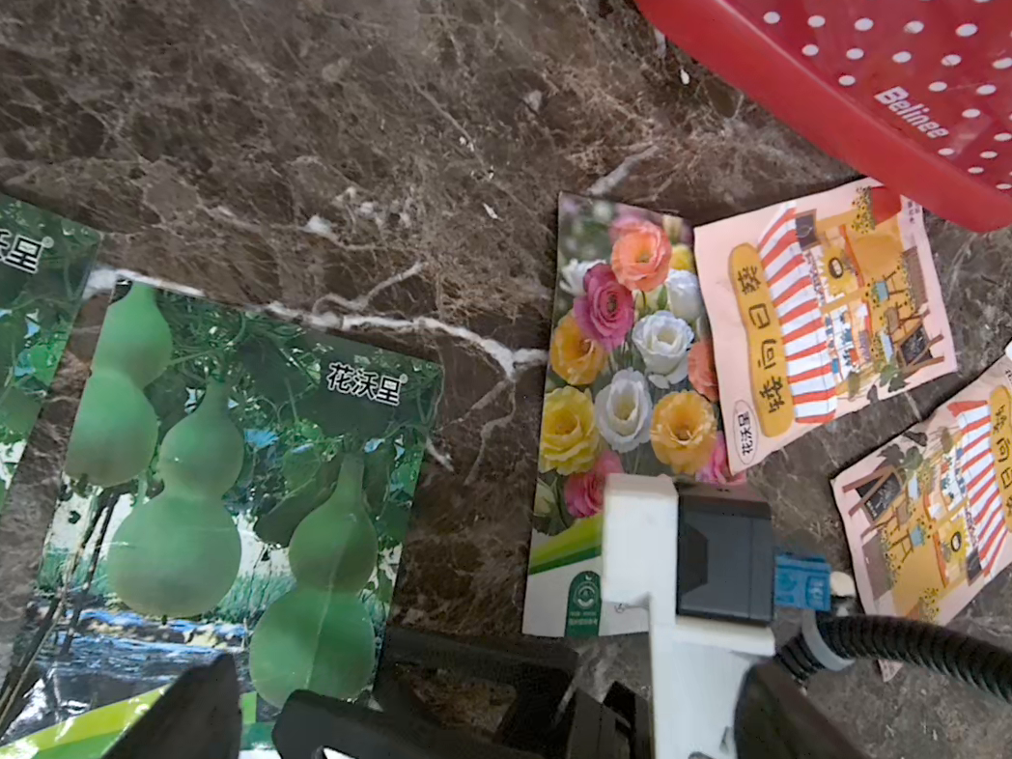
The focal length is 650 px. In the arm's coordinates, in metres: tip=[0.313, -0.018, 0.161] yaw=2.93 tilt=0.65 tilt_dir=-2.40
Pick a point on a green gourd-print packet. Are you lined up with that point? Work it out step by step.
Green gourd-print packet: pixel (251, 429)
Spot straight below the gripper: (311, 508)
Gap right in the picture: about -0.020 m
Gap up in the picture: about 0.026 m
Picture right, in the arm's axes = (cos(yaw), sin(yaw)) = (cos(2.93), sin(2.93)) = (-0.978, 0.210)
Picture up, in the arm's axes = (-sin(yaw), cos(yaw)) = (-0.210, -0.978)
Move = gap right * picture right + gap up * picture up = -0.020 * (-0.978, 0.210) + 0.026 * (-0.210, -0.978) = (0.014, -0.030) m
Target = tip + move = (0.313, -0.018) + (0.014, -0.030) = (0.327, -0.048) m
Length of the move = sqrt(0.014^2 + (-0.030)^2) = 0.033 m
Lined up (within 0.02 m)? 0.033 >= 0.02, so no
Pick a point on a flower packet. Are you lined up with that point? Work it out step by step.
Flower packet: pixel (818, 272)
Spot straight below the gripper: (311, 508)
Gap right in the picture: about 0.256 m
Gap up in the picture: about 0.092 m
Picture right, in the arm's axes = (cos(yaw), sin(yaw)) = (cos(2.93), sin(2.93)) = (-0.978, 0.210)
Picture up, in the arm's axes = (-sin(yaw), cos(yaw)) = (-0.210, -0.978)
Move = gap right * picture right + gap up * picture up = 0.256 * (-0.978, 0.210) + 0.092 * (-0.210, -0.978) = (-0.270, -0.036) m
Target = tip + move = (0.313, -0.018) + (-0.270, -0.036) = (0.043, -0.054) m
Length of the move = sqrt((-0.270)^2 + (-0.036)^2) = 0.272 m
Lined up (within 0.02 m)? 0.272 >= 0.02, so no
